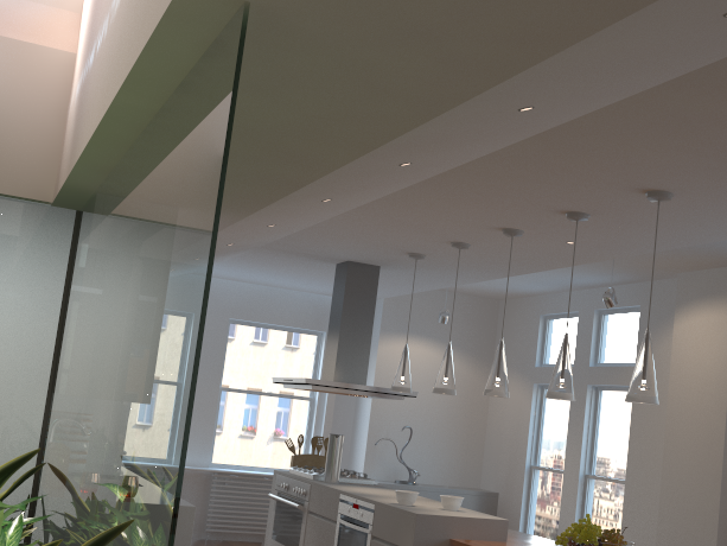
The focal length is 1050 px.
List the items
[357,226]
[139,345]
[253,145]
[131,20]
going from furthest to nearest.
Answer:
[357,226] > [253,145] > [131,20] > [139,345]

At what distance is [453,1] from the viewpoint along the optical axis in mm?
2335

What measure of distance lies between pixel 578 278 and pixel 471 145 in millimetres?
5001

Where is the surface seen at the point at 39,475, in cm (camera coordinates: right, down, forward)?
(-165, 104, 555)

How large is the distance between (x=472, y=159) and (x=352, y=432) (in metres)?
6.54

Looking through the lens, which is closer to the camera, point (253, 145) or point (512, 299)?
point (253, 145)

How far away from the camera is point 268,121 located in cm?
354

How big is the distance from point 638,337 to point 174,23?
21.6ft

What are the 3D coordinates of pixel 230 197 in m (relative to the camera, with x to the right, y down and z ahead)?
(-0.61, -0.35, 4.93)

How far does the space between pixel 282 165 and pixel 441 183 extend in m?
1.30

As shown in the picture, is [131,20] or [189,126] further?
[131,20]

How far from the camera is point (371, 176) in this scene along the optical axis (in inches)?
180

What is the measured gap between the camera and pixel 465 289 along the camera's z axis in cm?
1048

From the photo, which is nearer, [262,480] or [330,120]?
[330,120]

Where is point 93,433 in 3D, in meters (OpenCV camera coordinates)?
(-0.95, 0.57, 3.83)

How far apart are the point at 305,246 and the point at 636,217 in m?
3.01

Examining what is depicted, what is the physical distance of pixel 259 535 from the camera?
10525mm

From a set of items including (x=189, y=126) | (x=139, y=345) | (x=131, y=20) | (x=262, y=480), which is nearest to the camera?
(x=189, y=126)

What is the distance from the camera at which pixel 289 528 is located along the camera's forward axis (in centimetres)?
799

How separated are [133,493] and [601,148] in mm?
2377

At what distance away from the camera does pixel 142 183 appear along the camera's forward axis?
3.66 metres

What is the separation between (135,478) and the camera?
2.86 metres

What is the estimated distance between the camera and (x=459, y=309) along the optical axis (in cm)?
1090
